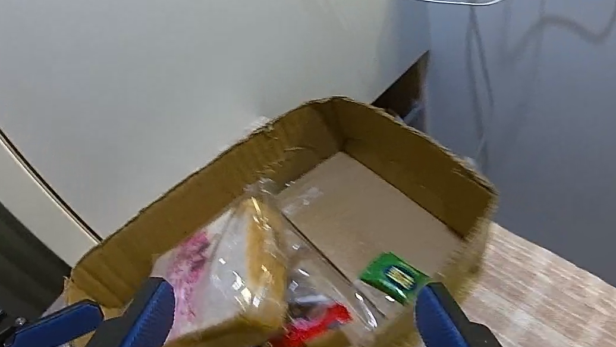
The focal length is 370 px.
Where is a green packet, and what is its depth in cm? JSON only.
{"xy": [394, 280], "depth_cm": 21.7}
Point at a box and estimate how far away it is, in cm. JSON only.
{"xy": [385, 116], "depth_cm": 24.2}
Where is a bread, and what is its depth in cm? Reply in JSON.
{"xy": [241, 288], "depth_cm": 18.4}
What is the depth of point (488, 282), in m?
0.21
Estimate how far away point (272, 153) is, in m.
0.29
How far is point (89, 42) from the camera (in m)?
0.26
